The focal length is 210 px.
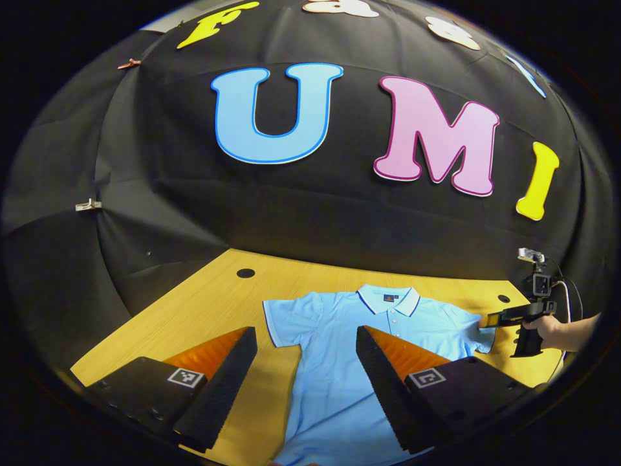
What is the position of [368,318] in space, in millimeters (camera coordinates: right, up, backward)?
(122, -204, -399)

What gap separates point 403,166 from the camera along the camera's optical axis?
0.42 meters

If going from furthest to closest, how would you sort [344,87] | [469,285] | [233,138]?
[469,285] > [233,138] > [344,87]

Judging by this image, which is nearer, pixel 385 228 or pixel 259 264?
pixel 385 228

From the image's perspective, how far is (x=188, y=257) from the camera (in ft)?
2.05

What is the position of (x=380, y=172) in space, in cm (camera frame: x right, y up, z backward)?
(15.6, 15.4, -43.3)

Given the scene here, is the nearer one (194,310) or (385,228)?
(194,310)

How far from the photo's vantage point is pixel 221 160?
47.3 cm

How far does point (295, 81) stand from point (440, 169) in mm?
411

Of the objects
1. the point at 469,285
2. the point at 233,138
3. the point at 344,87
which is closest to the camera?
the point at 344,87

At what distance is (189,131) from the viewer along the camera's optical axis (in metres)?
0.44

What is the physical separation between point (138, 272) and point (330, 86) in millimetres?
827

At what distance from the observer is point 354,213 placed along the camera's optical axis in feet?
1.65

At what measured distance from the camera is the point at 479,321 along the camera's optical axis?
33.4cm

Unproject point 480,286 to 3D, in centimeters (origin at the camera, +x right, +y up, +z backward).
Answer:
(54.8, -19.1, -48.2)

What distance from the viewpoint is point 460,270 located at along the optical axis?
0.53 m

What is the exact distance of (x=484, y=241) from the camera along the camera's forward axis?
463 millimetres

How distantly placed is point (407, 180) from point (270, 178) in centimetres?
32.3

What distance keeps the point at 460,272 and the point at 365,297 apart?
352 mm

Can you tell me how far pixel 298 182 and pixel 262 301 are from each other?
0.32 meters

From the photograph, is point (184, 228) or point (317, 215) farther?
point (184, 228)

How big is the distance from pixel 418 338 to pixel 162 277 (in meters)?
0.75

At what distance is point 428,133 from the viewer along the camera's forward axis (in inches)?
14.41
